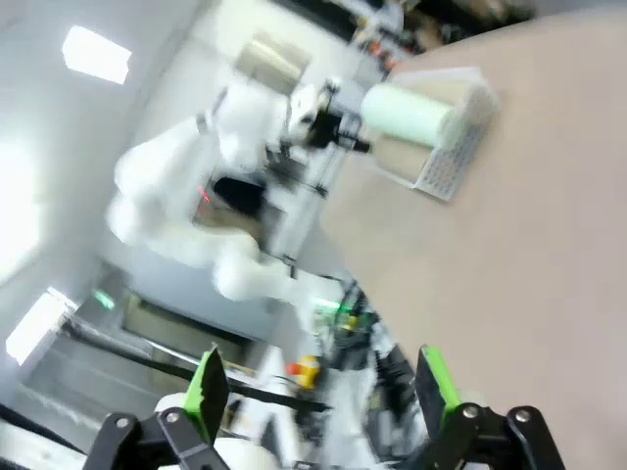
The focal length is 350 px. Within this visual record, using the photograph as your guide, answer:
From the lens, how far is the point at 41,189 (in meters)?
2.13

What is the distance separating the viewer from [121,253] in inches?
159.86

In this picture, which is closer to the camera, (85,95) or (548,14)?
(548,14)

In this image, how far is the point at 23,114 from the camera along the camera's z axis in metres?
1.52

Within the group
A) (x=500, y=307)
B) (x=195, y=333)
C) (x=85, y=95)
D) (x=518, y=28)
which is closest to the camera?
(x=500, y=307)

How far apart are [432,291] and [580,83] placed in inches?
14.01

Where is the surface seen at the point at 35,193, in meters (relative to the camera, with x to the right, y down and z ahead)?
(-2.101, -0.423, 2.056)

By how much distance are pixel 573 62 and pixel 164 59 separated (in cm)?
400.7

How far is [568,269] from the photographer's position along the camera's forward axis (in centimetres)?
28.7

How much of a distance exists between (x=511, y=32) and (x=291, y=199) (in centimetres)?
380.6

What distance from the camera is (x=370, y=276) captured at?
678mm

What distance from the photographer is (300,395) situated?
101.4 cm

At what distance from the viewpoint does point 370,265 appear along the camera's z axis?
69.5 centimetres

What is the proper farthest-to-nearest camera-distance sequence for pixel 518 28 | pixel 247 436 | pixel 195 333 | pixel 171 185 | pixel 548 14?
pixel 195 333, pixel 548 14, pixel 247 436, pixel 171 185, pixel 518 28

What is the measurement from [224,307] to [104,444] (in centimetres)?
410.5

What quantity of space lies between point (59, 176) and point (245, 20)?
8.864ft

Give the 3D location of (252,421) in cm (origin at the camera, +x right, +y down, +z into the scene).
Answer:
(-24.9, 66.7, 126.2)

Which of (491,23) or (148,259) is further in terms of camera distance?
(148,259)

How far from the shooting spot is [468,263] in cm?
43.6

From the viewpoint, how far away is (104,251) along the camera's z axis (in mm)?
4038

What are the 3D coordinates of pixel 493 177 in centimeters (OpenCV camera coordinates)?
(24.5, -10.0, 44.6)

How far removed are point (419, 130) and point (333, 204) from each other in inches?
23.80

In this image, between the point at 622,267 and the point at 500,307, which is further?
the point at 500,307
